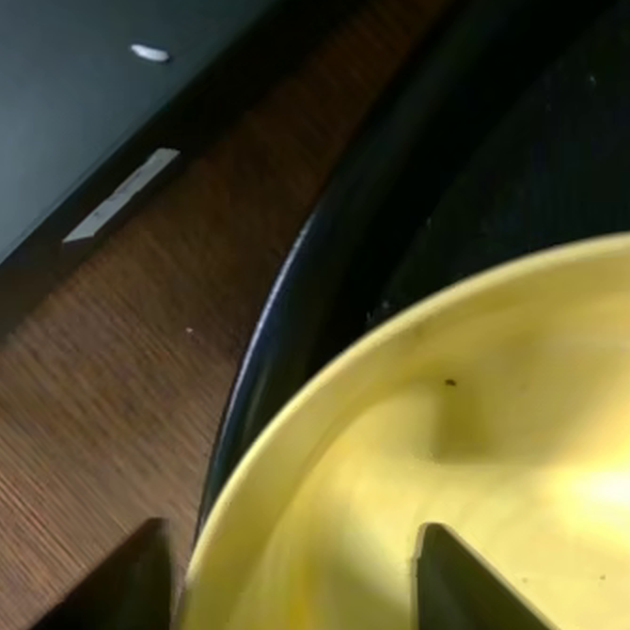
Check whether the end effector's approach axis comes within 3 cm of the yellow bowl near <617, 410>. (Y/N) N.
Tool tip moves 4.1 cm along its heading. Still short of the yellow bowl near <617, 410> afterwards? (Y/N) N.
